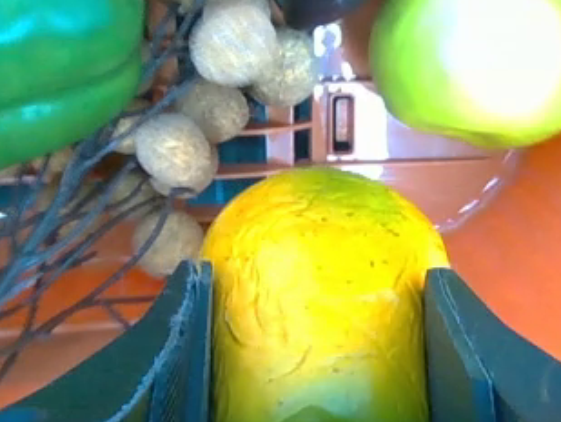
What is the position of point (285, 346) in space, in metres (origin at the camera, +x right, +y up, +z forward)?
(0.001, -0.022, 0.117)

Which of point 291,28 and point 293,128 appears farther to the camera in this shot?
point 293,128

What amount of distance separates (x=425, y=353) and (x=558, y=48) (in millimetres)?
118

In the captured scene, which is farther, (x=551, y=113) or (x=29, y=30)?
(x=551, y=113)

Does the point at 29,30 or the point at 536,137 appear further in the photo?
the point at 536,137

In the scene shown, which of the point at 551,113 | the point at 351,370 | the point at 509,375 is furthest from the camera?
the point at 551,113

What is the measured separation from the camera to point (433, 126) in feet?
0.73

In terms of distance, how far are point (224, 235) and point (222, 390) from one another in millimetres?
31

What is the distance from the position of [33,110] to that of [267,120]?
10.0 cm

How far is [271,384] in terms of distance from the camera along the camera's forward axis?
115 millimetres

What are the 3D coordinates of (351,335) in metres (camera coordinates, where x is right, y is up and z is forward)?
(0.012, -0.020, 0.117)

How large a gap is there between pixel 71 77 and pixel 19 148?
0.96 inches

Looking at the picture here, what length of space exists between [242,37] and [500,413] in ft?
0.47

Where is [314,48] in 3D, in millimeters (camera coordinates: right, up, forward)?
(12, 56, 246)

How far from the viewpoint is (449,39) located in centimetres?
20.2

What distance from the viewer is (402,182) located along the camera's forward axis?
0.911 ft

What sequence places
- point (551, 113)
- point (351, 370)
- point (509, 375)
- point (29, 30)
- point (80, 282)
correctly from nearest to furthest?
point (509, 375) < point (351, 370) < point (29, 30) < point (551, 113) < point (80, 282)

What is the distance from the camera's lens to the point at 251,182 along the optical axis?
0.888 feet

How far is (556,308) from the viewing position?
21.8 cm

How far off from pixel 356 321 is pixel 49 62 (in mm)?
100

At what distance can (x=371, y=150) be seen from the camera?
0.899 feet

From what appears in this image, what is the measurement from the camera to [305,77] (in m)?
0.24

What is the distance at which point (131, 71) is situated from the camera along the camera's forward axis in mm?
194
